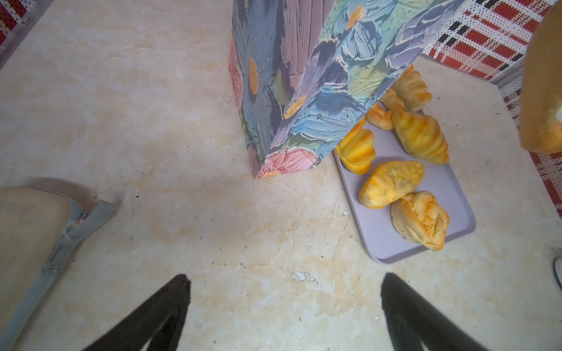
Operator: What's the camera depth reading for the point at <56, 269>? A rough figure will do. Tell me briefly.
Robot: Looks like 191 millimeters.
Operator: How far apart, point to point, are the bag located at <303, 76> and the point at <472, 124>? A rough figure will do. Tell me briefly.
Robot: 623 millimeters
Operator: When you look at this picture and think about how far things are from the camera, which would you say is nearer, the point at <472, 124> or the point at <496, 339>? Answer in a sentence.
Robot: The nearer one is the point at <496, 339>.
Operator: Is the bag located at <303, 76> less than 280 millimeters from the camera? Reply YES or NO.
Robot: YES
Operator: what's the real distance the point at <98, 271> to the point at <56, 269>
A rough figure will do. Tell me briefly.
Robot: ~32 millimeters
